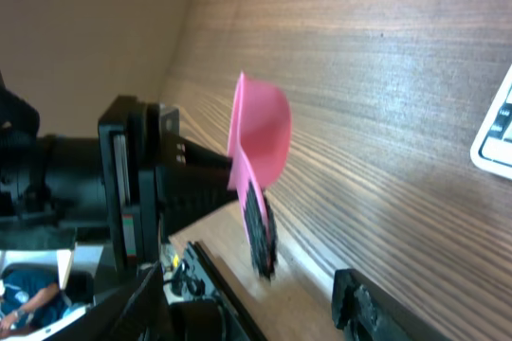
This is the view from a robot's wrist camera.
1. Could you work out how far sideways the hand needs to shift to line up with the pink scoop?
Right by 0.4 cm.
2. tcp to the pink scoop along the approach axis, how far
9.9 cm.
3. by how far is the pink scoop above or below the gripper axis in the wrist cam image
Up by 2.4 cm.
